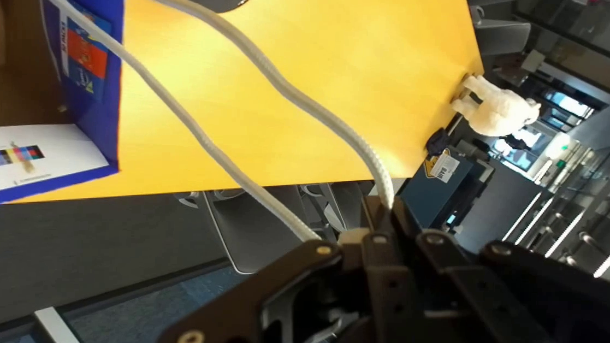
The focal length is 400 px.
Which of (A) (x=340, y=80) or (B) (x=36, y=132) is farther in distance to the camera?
(A) (x=340, y=80)

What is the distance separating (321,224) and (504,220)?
19.639ft

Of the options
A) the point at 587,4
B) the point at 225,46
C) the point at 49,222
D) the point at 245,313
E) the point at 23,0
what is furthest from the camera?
the point at 587,4

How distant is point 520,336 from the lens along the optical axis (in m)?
0.08

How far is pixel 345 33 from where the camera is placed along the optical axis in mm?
1042

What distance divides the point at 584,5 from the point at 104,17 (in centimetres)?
662.8

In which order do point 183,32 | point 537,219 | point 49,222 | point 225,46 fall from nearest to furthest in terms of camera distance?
point 183,32 → point 225,46 → point 49,222 → point 537,219

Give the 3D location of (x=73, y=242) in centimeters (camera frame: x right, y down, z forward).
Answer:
(-112.8, 34.6, 198.6)

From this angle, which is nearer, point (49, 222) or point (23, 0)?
point (23, 0)

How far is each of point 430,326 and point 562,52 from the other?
7.52 m

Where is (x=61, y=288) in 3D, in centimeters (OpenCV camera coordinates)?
(-126.8, 61.1, 212.1)

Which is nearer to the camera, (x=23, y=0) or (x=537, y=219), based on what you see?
(x=23, y=0)

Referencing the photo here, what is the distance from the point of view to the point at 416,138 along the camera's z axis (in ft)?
7.98

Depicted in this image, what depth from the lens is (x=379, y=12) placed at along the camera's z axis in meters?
1.12

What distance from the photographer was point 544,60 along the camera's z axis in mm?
6571

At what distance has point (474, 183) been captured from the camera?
6.01 meters

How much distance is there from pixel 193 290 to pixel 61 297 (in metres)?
1.03

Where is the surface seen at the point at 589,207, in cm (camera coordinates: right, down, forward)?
(481.0, 60.4, 669.3)

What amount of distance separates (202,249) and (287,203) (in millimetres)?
1844

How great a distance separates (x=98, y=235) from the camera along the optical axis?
209.0cm

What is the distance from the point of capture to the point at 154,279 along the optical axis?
108.30 inches

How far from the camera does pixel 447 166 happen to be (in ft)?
14.11

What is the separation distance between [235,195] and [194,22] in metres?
0.69
